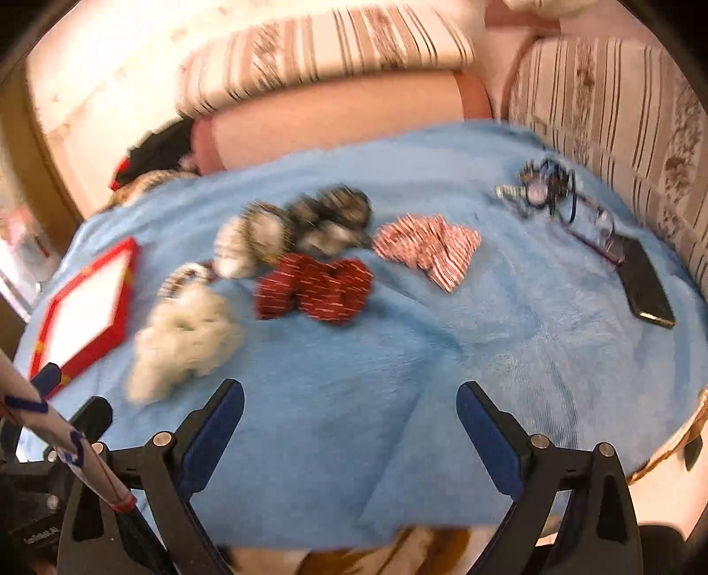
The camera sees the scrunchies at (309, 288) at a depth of 0.199 m.
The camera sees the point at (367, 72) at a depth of 0.457 m.
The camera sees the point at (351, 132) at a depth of 0.555 m.
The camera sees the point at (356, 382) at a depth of 0.181 m.
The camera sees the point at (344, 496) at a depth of 0.132 m.
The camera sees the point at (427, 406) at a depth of 0.153 m.
